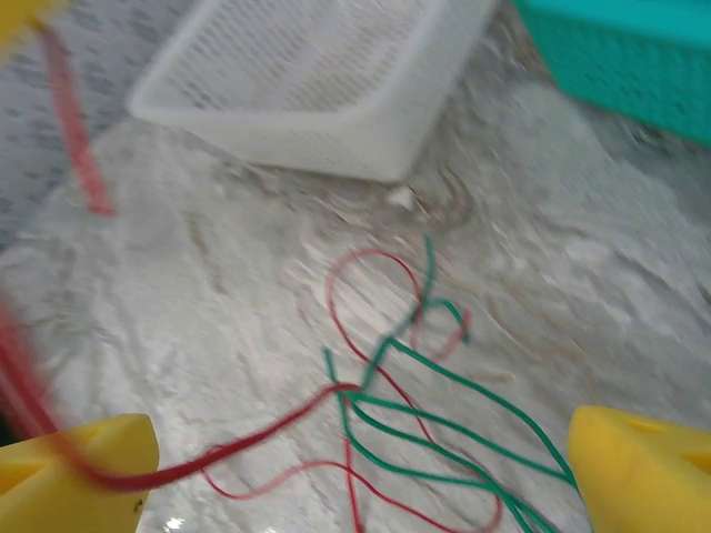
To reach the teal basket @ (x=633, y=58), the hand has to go right.
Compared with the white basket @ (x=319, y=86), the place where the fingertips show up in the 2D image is lower.
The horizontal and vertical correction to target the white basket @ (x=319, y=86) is 37 mm left and 51 mm up.
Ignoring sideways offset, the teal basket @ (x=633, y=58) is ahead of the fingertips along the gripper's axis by 167 mm.
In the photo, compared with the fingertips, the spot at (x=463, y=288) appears higher.
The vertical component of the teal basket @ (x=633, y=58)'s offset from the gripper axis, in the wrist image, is 75 mm up.
